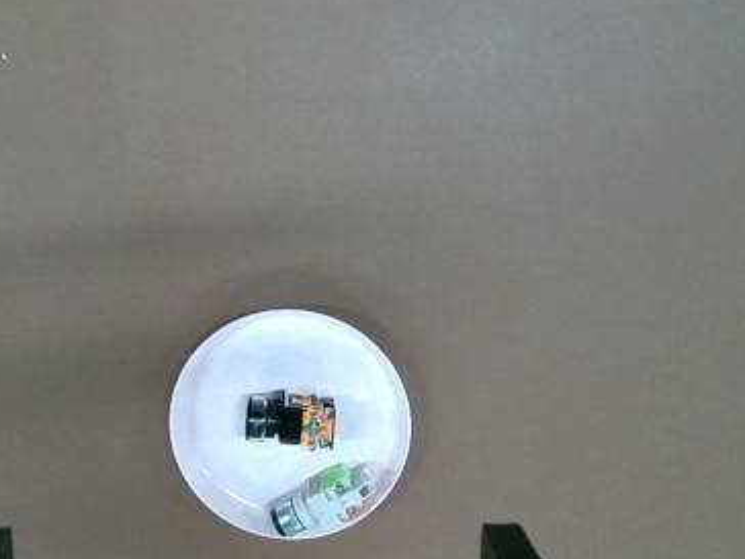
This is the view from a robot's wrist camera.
Where in the image can you see a small green-and-silver component?
Answer:
(322, 500)
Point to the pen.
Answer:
not visible
Depth to the orange switch, please.
Answer:
roughly 58.9 cm
